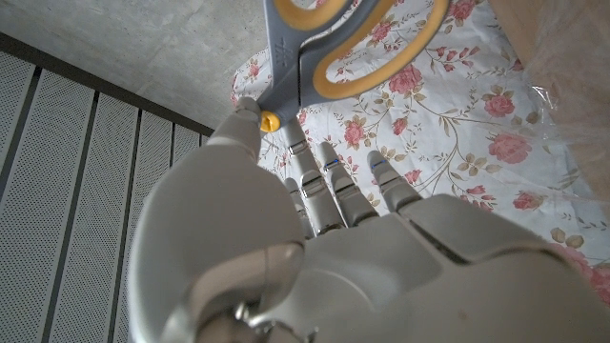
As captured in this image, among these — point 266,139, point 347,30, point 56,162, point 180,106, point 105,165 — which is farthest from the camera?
point 180,106

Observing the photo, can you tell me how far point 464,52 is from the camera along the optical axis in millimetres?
511

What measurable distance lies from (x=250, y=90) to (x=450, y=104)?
2.546 ft

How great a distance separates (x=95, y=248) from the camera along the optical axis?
3.122 feet

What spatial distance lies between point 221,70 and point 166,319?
1.39m

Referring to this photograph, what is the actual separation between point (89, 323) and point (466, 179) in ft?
4.60

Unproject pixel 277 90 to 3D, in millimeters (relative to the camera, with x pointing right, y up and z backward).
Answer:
(-13, 45, -121)

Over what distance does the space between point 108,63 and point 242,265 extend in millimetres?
1544

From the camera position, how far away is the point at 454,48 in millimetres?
527

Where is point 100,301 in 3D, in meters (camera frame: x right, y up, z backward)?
(-0.860, -0.493, -0.913)

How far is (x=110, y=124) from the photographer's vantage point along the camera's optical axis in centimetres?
114.5

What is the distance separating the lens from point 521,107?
436mm

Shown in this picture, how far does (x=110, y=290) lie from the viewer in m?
0.95

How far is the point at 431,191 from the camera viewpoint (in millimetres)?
486

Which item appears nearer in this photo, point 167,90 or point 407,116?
point 407,116

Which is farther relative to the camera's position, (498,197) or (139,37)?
(139,37)

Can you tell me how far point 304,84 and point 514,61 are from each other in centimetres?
60.0

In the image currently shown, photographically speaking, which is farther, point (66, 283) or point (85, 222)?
point (85, 222)

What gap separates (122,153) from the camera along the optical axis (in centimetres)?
114.6

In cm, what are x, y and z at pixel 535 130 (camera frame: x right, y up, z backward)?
(46.4, 8.5, -41.8)

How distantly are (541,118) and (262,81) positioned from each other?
867 mm

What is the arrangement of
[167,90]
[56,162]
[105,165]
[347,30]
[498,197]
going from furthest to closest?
[167,90], [105,165], [56,162], [498,197], [347,30]

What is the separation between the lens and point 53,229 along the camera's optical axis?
0.87m
